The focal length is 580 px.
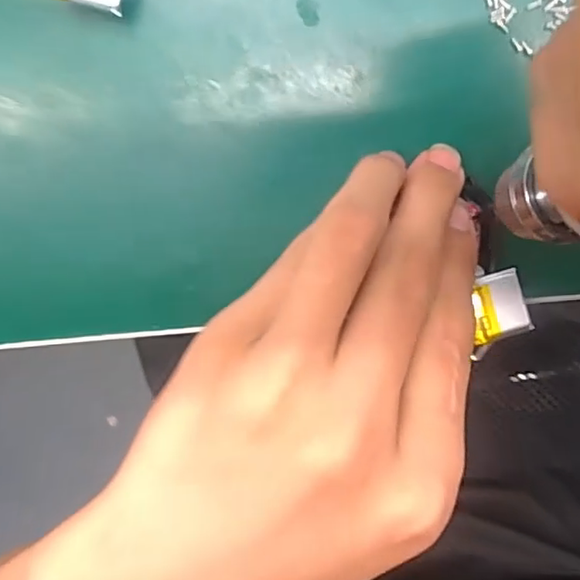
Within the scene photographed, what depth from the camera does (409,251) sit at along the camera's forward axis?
150 mm

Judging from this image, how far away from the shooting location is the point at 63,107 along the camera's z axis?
0.180 meters

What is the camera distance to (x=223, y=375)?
0.468 ft

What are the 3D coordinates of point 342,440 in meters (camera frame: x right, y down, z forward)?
(0.011, 0.032, 0.129)

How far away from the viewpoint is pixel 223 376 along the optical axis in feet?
0.468

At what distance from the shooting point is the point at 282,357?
13.7 cm

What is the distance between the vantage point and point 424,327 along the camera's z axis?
148mm

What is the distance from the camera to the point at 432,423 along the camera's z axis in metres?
0.139

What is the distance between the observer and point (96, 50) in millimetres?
173

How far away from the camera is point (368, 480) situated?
0.426 feet

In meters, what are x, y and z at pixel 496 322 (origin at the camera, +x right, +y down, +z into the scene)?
(0.062, 0.009, 0.177)
